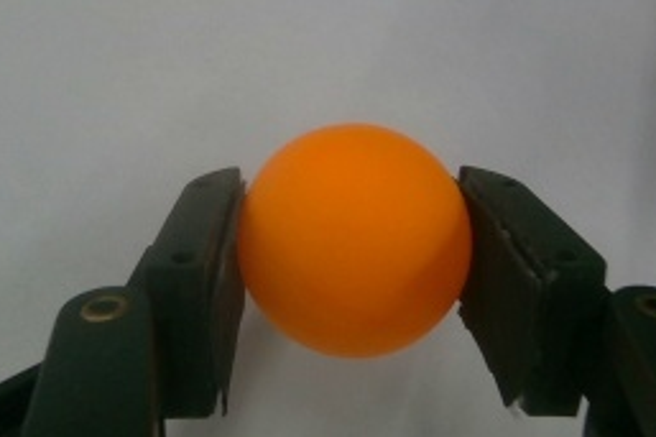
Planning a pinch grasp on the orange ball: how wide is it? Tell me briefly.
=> Approximately 1.3 inches.
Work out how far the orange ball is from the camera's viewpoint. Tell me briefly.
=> 2.9 inches.
